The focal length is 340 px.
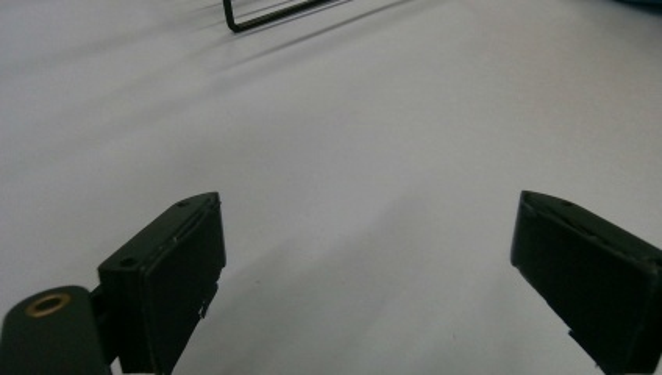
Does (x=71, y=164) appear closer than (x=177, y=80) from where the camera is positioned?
Yes

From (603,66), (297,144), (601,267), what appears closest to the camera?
(601,267)

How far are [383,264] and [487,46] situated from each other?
0.174 m

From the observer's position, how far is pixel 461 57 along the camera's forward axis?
21.0cm

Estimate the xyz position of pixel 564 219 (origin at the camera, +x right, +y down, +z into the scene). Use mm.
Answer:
(52, 7, 75)

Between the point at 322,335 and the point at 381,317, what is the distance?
21 millimetres

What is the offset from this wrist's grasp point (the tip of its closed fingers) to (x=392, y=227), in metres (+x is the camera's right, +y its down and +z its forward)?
(0.015, 0.010, 0.025)

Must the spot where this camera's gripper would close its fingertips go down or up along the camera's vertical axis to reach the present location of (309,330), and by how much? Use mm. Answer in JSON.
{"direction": "down", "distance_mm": 41}

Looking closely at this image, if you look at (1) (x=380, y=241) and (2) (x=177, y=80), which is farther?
(2) (x=177, y=80)

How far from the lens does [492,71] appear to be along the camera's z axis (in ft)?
0.673

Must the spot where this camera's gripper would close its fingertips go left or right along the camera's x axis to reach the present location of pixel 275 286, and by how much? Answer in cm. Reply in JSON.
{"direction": "left", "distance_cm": 3.0}

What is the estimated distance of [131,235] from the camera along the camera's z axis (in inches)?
4.86

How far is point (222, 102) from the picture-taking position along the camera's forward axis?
0.166 meters

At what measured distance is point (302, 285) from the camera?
120 mm

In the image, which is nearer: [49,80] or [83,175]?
[83,175]

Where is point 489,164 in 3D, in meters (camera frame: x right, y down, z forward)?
(0.077, -0.011, 0.162)

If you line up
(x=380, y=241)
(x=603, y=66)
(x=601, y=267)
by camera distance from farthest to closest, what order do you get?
(x=603, y=66) → (x=380, y=241) → (x=601, y=267)

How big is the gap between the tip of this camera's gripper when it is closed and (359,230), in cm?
2.5

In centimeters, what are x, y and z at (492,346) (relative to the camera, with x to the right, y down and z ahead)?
(5.6, 5.5, 11.5)

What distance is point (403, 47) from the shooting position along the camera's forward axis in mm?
209

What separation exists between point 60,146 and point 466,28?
0.242m

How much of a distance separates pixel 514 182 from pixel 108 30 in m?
0.229

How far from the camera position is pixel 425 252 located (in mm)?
133

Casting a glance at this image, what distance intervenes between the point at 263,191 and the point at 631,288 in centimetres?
11.6

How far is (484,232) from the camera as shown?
140 millimetres

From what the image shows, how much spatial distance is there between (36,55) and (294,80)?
5.14 inches

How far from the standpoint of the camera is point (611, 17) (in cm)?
26.0
